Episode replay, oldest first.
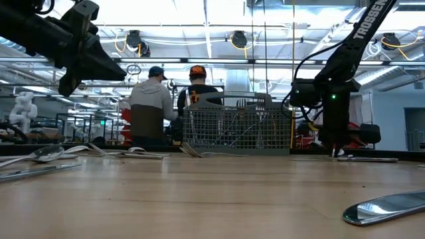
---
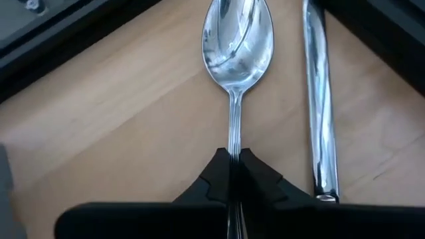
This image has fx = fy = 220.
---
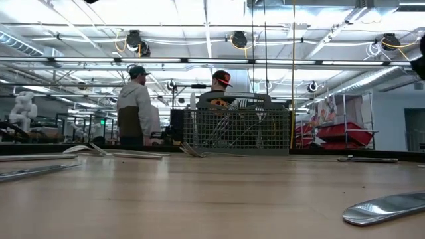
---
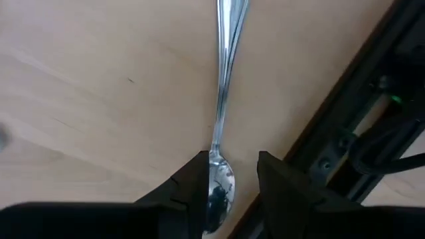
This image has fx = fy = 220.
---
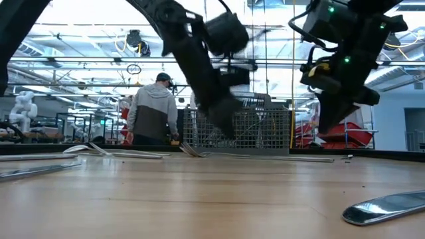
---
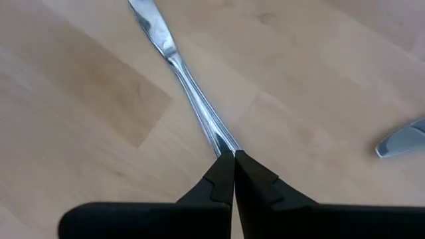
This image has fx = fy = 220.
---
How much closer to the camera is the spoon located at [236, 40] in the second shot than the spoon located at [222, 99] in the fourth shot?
36 mm.
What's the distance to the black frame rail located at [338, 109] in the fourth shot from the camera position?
140 mm.
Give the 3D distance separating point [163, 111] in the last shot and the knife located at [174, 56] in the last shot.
45 mm.
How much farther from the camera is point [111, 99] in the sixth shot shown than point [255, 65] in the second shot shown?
65 mm.
